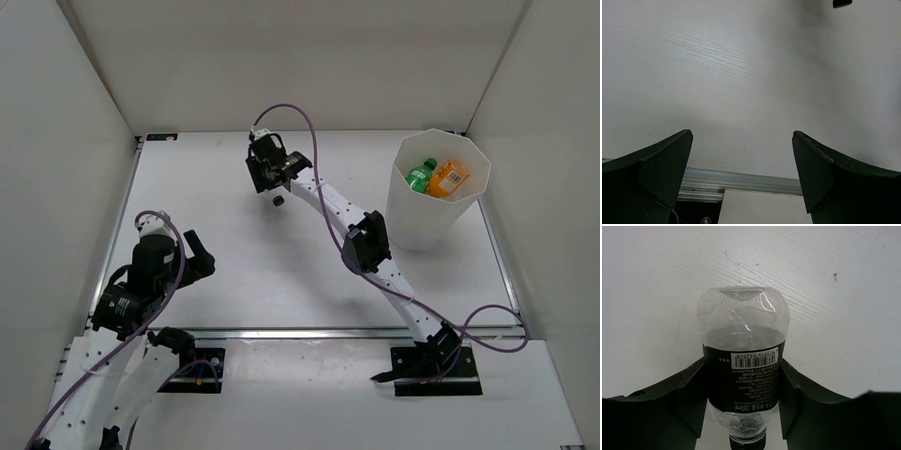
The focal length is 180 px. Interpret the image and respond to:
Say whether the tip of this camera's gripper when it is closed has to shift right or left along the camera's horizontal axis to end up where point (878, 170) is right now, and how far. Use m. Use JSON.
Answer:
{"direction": "right", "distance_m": 0.054}

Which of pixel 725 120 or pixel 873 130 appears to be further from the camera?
pixel 873 130

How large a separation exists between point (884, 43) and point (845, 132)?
0.808ft

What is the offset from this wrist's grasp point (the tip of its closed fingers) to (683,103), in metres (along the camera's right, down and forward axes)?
(-0.102, -0.034, 0.154)

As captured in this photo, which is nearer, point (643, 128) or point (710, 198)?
point (643, 128)

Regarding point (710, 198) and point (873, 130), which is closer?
point (710, 198)

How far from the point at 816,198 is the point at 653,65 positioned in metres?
0.291

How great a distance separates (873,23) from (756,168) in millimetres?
435

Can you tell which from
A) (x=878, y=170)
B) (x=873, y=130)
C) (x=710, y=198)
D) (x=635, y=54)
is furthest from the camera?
(x=873, y=130)

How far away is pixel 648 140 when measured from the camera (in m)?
0.290

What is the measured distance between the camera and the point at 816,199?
0.100 meters

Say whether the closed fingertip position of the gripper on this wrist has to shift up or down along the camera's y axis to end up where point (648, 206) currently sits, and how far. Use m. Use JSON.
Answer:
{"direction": "down", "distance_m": 0.026}

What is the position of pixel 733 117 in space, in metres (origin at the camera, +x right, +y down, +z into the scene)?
(-0.026, 0.006, 0.332)

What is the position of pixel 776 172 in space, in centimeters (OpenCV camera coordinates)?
(5.8, 11.8, 36.7)

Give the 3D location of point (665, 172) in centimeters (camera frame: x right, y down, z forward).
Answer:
(-4.6, 3.3, 10.1)

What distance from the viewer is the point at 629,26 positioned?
27.3 centimetres

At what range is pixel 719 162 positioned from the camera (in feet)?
1.078

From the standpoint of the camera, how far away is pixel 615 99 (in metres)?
0.273

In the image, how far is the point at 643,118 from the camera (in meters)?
0.286

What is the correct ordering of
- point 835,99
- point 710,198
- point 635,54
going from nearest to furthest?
point 635,54
point 710,198
point 835,99

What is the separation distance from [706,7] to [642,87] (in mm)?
170

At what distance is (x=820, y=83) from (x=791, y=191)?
9.34 inches

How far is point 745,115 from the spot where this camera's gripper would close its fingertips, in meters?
0.191

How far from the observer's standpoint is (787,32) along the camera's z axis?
35.9 cm

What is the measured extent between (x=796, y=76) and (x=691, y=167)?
264mm

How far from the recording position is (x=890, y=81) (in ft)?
1.511

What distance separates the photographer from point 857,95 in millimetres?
426
